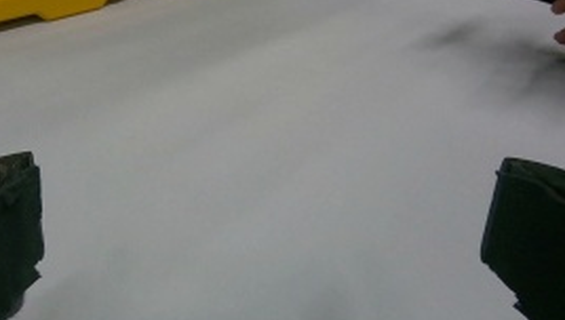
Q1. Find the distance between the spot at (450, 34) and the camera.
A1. 17.5 inches

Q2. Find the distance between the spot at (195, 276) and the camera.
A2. 6.9 inches

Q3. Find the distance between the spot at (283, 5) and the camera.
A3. 16.9 inches

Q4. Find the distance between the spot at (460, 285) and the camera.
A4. 8.1 inches

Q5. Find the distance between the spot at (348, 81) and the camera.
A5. 13.1 inches

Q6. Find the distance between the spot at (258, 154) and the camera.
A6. 9.7 inches

